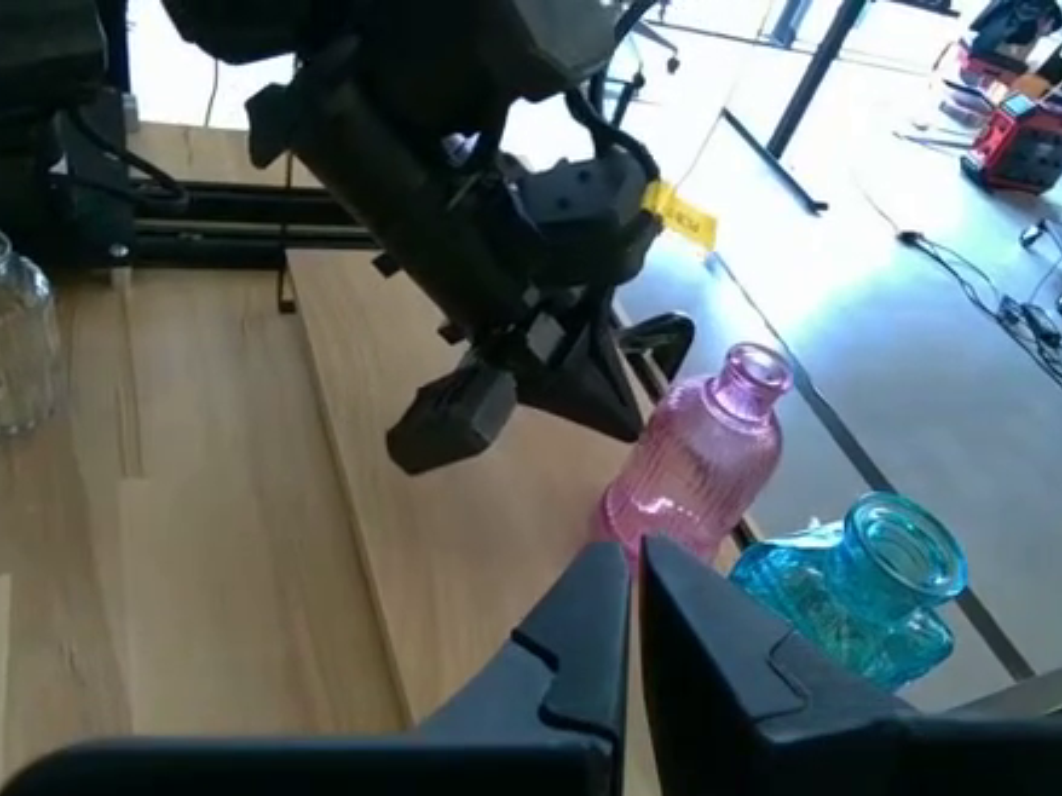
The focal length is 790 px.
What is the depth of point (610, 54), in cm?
27.6
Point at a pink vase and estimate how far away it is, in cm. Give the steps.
Location: (690, 482)
Edge pixels: (650, 423), (759, 490)
Apparent size = sqrt((759 - 650)^2 + (490 - 423)^2) = 128 px
Real size: about 5.7 cm
Depth = focal length * real size / apparent size = 790 * 5.7 / 128 = 35.2 cm
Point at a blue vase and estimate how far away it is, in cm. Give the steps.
Location: (857, 579)
Edge pixels: (808, 530), (952, 640)
Apparent size = sqrt((952 - 808)^2 + (640 - 530)^2) = 181 px
Real size: about 6.6 cm
Depth = focal length * real size / apparent size = 790 * 6.6 / 181 = 28.8 cm
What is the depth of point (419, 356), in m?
0.463
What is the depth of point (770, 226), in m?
2.882
